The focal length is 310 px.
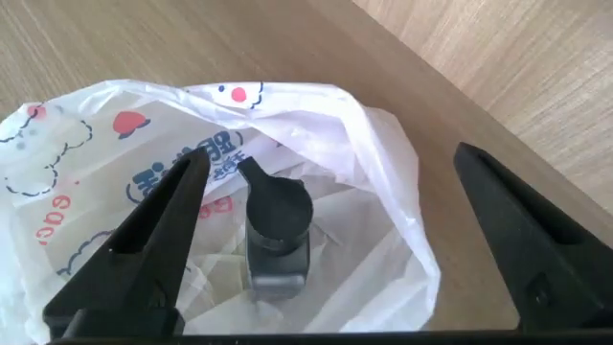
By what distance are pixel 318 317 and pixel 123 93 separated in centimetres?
23.6

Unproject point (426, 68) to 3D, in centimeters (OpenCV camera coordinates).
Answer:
(15.6, -13.2, 40.0)

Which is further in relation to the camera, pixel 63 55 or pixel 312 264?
pixel 63 55

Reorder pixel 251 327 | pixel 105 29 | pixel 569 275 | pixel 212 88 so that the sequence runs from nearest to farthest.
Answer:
pixel 569 275 → pixel 251 327 → pixel 212 88 → pixel 105 29

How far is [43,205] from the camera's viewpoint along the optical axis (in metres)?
0.237

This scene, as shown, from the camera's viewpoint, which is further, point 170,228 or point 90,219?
point 90,219

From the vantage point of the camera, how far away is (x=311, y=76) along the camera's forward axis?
14.49 inches

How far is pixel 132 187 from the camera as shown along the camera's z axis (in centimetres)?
26.5

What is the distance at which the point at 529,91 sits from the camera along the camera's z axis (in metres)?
0.321

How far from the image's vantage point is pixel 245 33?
1.270 ft

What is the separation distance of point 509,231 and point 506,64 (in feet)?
1.014

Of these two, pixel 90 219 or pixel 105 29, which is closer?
pixel 90 219

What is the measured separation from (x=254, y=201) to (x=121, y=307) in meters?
0.079

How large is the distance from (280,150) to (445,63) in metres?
0.241

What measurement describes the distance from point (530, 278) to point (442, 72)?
0.361 meters

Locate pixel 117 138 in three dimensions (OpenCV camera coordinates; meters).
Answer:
(-0.162, -0.028, 0.266)

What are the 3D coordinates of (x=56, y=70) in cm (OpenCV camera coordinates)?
(-26.3, -10.5, 32.4)

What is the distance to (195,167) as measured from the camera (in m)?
0.102

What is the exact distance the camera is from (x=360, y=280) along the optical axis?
23.1cm

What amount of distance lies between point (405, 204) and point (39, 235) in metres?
0.275

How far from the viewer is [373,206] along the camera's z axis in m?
0.266

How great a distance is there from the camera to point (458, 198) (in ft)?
1.051

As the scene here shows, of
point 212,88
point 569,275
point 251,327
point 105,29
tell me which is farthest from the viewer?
point 105,29
